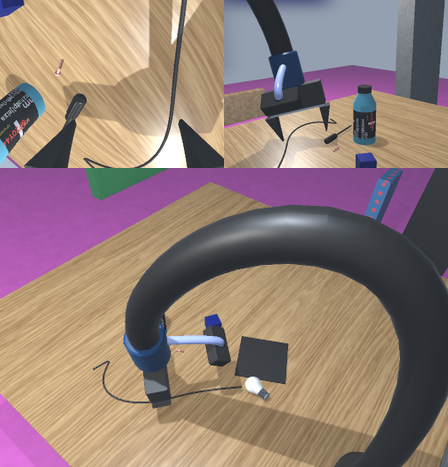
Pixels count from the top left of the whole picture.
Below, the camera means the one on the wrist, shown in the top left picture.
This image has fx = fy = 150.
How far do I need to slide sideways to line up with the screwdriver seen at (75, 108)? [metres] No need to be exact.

0.05 metres left.

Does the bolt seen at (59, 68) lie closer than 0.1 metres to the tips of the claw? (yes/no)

Yes.

